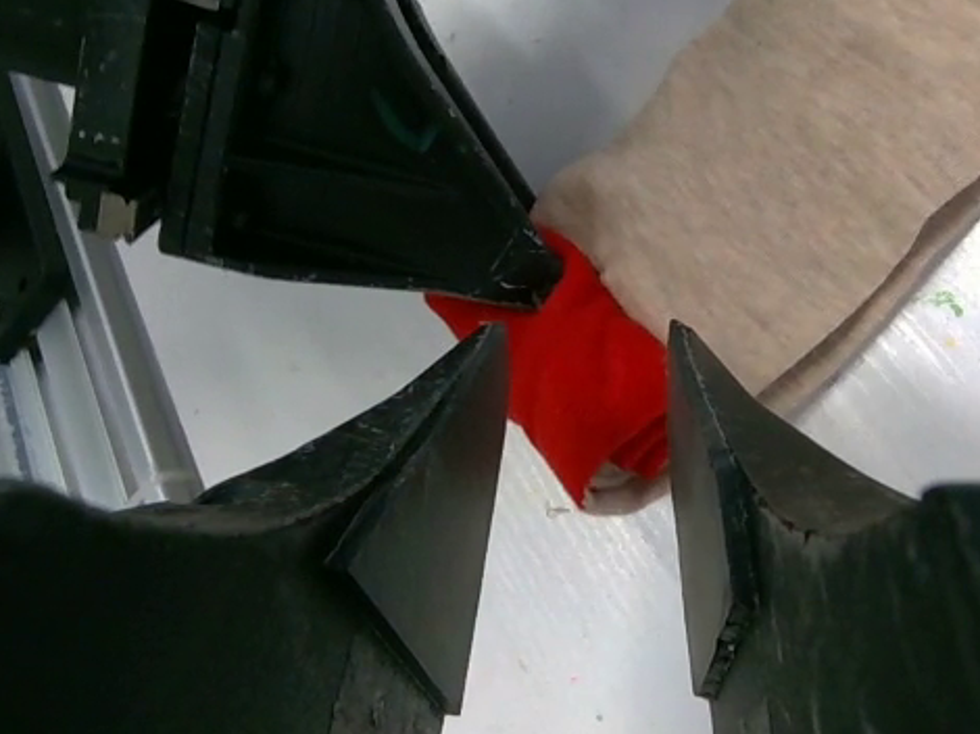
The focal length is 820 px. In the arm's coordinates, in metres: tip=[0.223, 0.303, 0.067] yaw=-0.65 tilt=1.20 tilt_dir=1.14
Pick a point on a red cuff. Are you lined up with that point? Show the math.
Red cuff: pixel (589, 370)
Spot straight below the gripper: (706, 377)
Gap right in the image ≈ -0.019 m
Gap up in the image ≈ 0.000 m
Image right, in the arm's axes = (cos(yaw), sin(yaw)) = (cos(-0.65), sin(-0.65)) = (0.796, -0.605)
Image up, in the arm's axes = (-sin(yaw), cos(yaw)) = (0.605, 0.796)
Move = gap right × image right + gap up × image up = -0.019 × (0.796, -0.605) + 0.000 × (0.605, 0.796) = (-0.015, 0.011) m
New position = tip + move = (0.223, 0.303) + (-0.015, 0.011) = (0.208, 0.314) m
Distance to move = √((-0.015)² + 0.011²) = 0.019 m
Lined up (within 0.02 m)? 0.019 < 0.02, so yes
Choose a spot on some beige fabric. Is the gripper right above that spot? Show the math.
Beige fabric: pixel (918, 32)
Spot straight below the gripper: (706, 377)
Gap right in the image ≈ 0.055 m
Gap up in the image ≈ 0.076 m
Image right, in the arm's axes = (cos(yaw), sin(yaw)) = (cos(-0.65), sin(-0.65)) = (0.796, -0.605)
Image up, in the arm's axes = (-sin(yaw), cos(yaw)) = (0.605, 0.796)
Move = gap right × image right + gap up × image up = 0.055 × (0.796, -0.605) + 0.076 × (0.605, 0.796) = (0.090, 0.027) m
New position = tip + move = (0.223, 0.303) + (0.090, 0.027) = (0.313, 0.330) m
Distance to move = √(0.090² + 0.027²) = 0.094 m
Lined up (within 0.02 m)? 0.094 ≥ 0.02, so no
